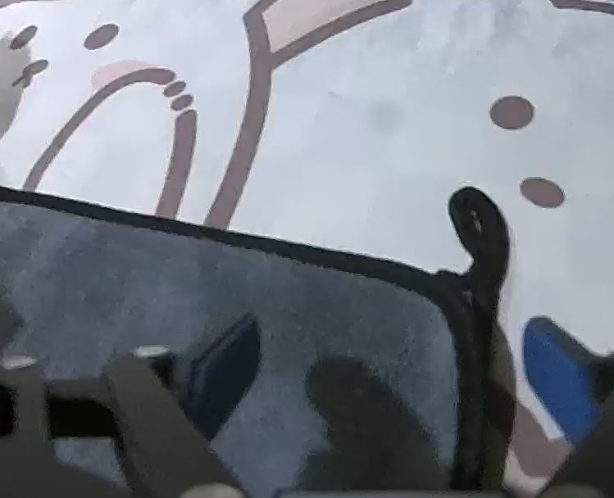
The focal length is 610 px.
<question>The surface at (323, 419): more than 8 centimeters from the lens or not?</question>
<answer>Yes</answer>
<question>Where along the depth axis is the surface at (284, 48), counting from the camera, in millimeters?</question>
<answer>306</answer>
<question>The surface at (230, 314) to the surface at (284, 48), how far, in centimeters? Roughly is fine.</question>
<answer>16</answer>
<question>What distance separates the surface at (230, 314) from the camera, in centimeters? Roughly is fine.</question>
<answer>22</answer>
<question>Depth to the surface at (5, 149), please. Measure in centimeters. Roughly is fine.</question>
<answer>32</answer>
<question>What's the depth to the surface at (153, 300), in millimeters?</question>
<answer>228</answer>
